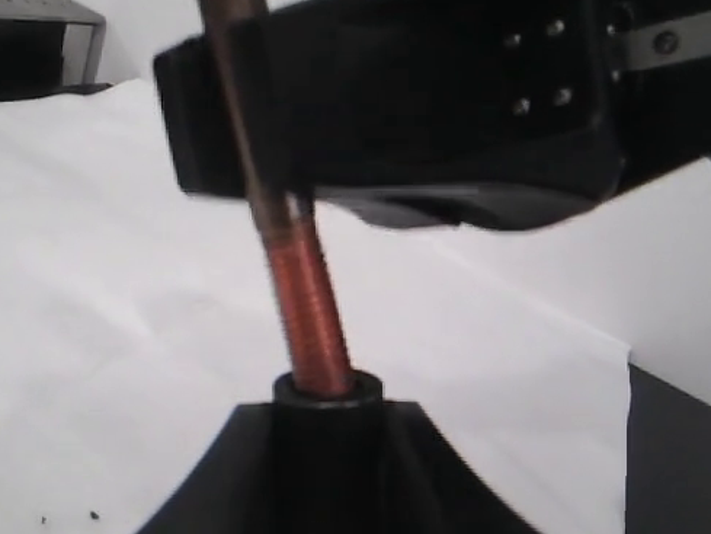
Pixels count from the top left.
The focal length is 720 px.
Looking through the camera, the bolt @ (292, 268) is about 10.0 cm away.
Looking through the camera, the sleeve @ (326, 501) is about 10.7 cm away.
Looking through the camera, pixel (149, 365) is about 39.7 cm away.
Looking through the camera, pixel (576, 441) is about 51.3 cm away.
